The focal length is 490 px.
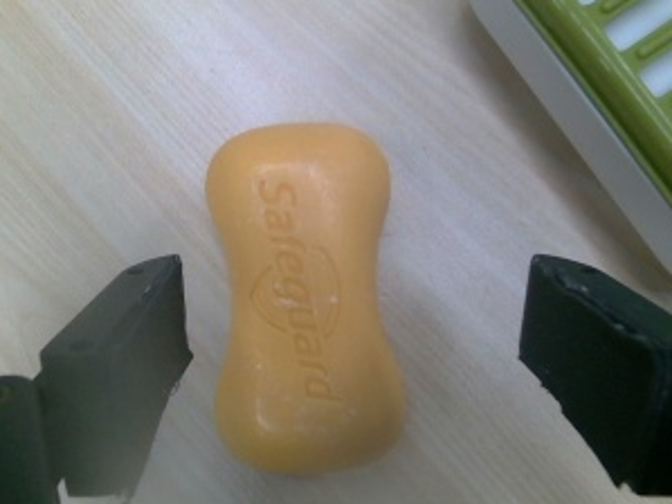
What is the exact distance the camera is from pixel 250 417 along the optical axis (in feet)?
0.40

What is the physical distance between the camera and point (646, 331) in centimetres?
7.0

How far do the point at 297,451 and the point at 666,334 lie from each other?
8.4 centimetres

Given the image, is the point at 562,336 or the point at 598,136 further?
the point at 598,136

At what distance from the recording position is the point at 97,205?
0.509 feet

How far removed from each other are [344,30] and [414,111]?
35 mm

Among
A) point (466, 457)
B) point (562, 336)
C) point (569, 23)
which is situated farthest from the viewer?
point (466, 457)

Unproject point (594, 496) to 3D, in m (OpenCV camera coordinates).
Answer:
(0.077, 0.072, 0.148)

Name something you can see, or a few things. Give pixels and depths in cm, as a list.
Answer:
- dish (666, 120): 12.1 cm
- orange soap bar (306, 298): 12.2 cm

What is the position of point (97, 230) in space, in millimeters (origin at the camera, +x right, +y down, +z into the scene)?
(-77, -7, 154)

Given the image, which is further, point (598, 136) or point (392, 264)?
point (392, 264)

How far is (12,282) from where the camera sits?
0.15 metres

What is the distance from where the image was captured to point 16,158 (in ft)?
0.51

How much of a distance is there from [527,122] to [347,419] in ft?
0.35

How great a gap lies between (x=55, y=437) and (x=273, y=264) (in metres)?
0.07

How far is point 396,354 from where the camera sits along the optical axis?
0.15 m

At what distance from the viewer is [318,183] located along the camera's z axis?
12.4 centimetres

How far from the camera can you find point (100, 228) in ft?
0.51
